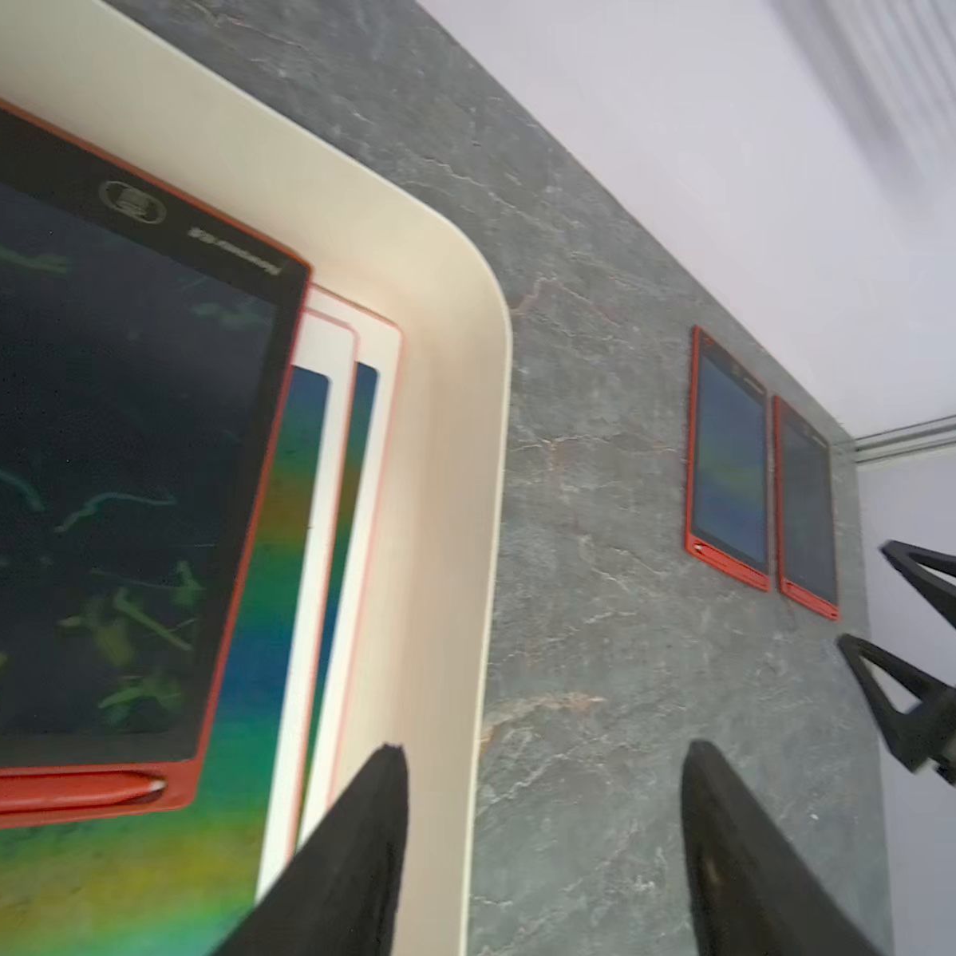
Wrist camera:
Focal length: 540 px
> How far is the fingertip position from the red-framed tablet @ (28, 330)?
8.8in
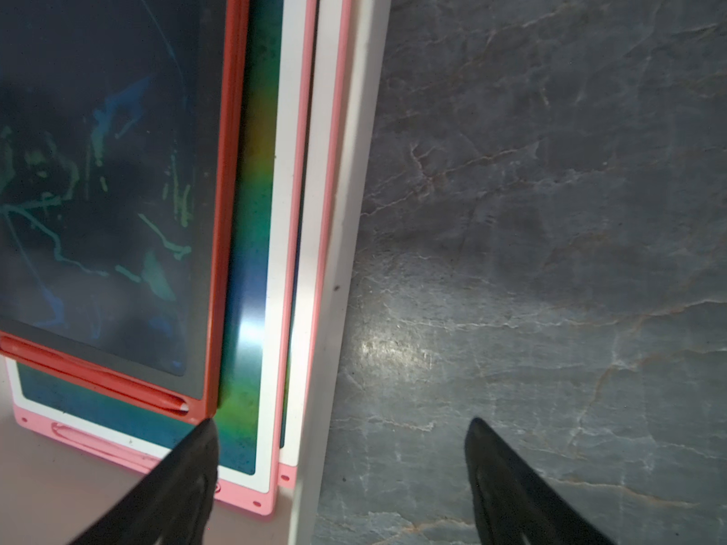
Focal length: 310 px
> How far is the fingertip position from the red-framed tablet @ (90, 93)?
6.2in
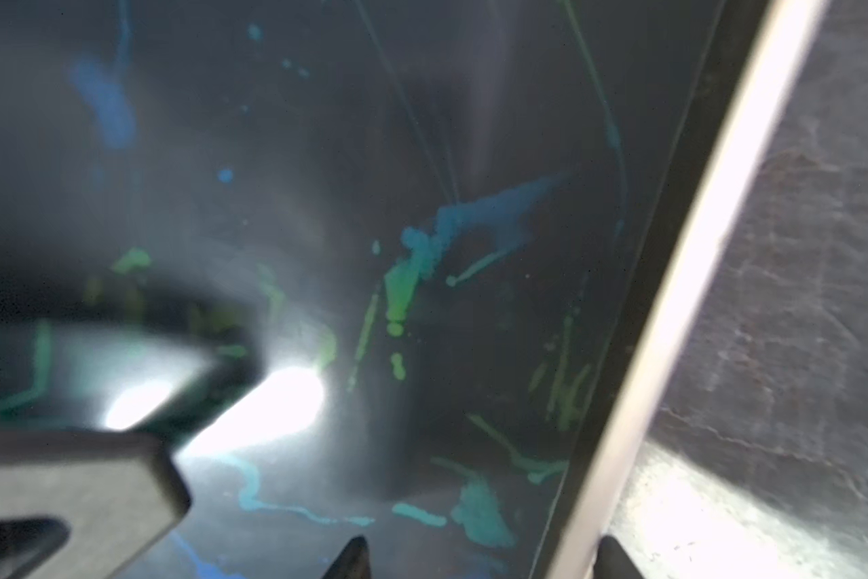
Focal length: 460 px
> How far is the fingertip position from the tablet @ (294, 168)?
3.2in
